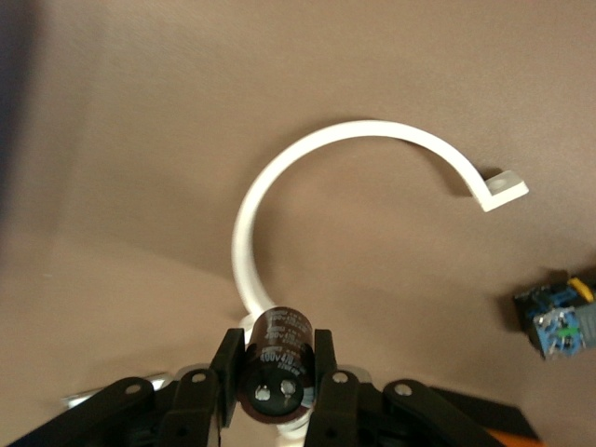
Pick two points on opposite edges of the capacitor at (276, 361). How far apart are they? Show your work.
Real span ≈ 4.9 cm
Opposite edges: (276, 307), (276, 423)
Span in pixels = 423 − 307 = 116 px
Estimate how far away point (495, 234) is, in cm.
22.9
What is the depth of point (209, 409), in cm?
9.5
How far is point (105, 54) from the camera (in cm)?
20.8
